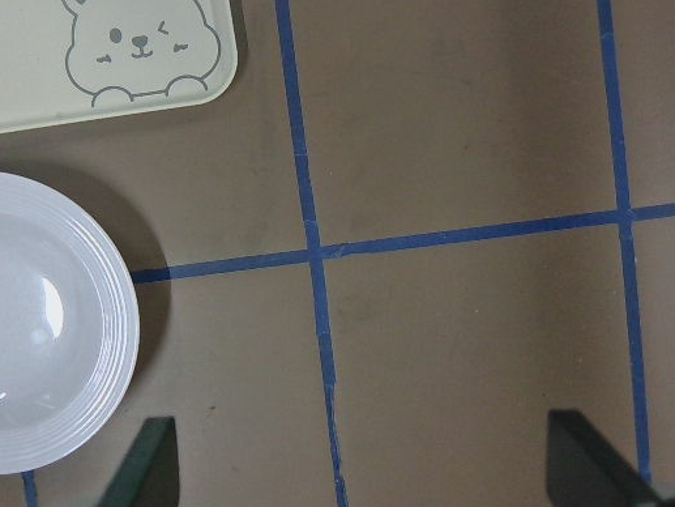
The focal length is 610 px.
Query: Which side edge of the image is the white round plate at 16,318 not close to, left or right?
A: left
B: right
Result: B
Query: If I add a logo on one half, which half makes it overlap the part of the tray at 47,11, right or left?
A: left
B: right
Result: A
